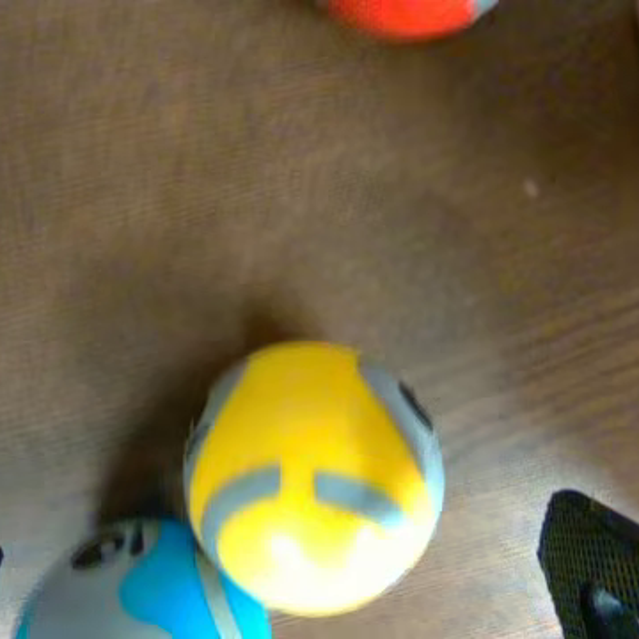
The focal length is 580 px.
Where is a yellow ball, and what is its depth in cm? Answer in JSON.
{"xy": [313, 455], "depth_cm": 11.2}
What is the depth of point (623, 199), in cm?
16.5
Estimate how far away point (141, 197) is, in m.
0.157
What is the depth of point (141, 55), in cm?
15.2
